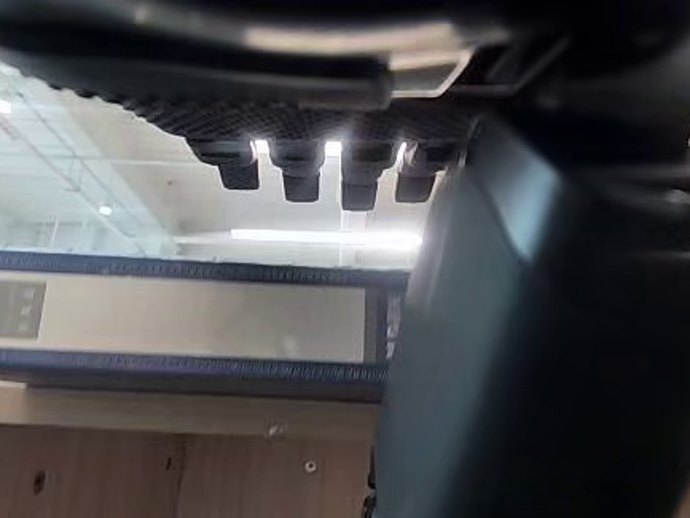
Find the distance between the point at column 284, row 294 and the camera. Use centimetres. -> about 14.2 centimetres
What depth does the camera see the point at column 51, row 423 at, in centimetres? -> about 20.9 centimetres
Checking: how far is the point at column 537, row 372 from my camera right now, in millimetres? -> about 47 millimetres
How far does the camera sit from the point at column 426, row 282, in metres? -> about 0.067 metres
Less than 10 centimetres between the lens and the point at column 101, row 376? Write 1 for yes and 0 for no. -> 0
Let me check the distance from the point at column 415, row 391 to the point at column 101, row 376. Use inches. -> about 4.4 inches
